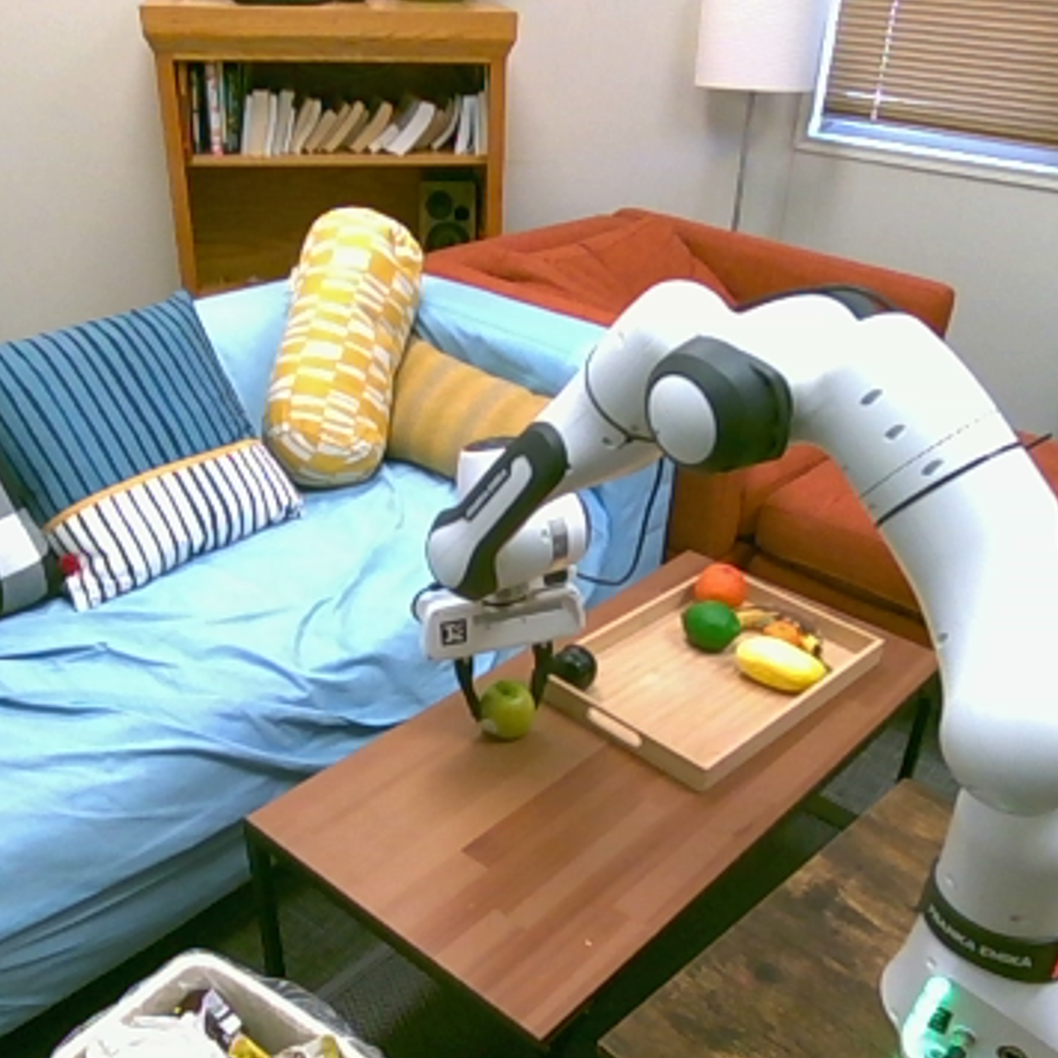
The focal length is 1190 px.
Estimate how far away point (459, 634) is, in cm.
138.9
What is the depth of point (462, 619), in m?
1.38
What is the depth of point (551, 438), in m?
1.07
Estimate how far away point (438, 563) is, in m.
1.22
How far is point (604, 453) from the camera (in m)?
1.06
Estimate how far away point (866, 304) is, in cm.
92.6
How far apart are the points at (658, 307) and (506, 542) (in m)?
0.28
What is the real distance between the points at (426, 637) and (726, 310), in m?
0.55
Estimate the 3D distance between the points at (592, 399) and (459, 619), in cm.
40.1
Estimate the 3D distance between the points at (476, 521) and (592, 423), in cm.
17.0
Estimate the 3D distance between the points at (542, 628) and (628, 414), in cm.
42.5
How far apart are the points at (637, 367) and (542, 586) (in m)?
0.41
